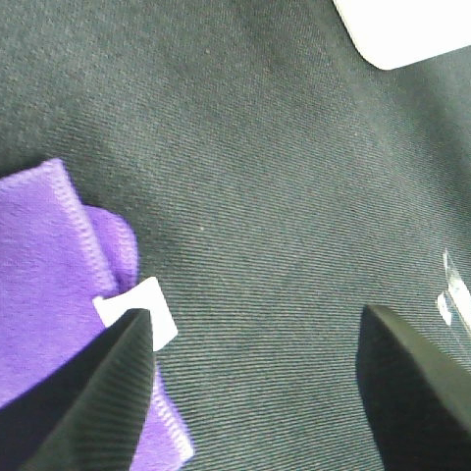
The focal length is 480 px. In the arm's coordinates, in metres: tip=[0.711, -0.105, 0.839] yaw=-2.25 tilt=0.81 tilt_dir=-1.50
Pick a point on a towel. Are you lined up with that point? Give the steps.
Towel: pixel (12, 295)
Spot straight below the gripper: (95, 317)
Error right in the picture ~ -0.034 m
Error up in the picture ~ 0.009 m
Picture right, in the arm's axes = (cos(yaw), sin(yaw)) = (cos(-2.25), sin(-2.25)) = (-0.628, -0.778)
Picture up, in the arm's axes = (-sin(yaw), cos(yaw)) = (0.778, -0.628)
Move = error right * picture right + error up * picture up = -0.034 * (-0.628, -0.778) + 0.009 * (0.778, -0.628) = (0.028, 0.021) m
Target = tip + move = (0.711, -0.105) + (0.028, 0.021) = (0.739, -0.084) m
Distance to move = sqrt(0.028**2 + 0.021**2) = 0.035 m
Lined up (within 0.02 m)? 0.035 >= 0.02, so no
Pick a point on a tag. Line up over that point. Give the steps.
Tag: pixel (161, 321)
Spot straight below the gripper: (95, 317)
Error right in the picture ~ 0.027 m
Error up in the picture ~ -0.002 m
Picture right, in the arm's axes = (cos(yaw), sin(yaw)) = (cos(-2.25), sin(-2.25)) = (-0.628, -0.778)
Picture up, in the arm's axes = (-sin(yaw), cos(yaw)) = (0.778, -0.628)
Move = error right * picture right + error up * picture up = 0.027 * (-0.628, -0.778) + (-0.002) * (0.778, -0.628) = (-0.019, -0.020) m
Target = tip + move = (0.711, -0.105) + (-0.019, -0.020) = (0.692, -0.125) m
Distance to move = sqrt((-0.019)**2 + (-0.020)**2) = 0.028 m
Already lined up (within 0.02 m)? 0.028 >= 0.02, so no
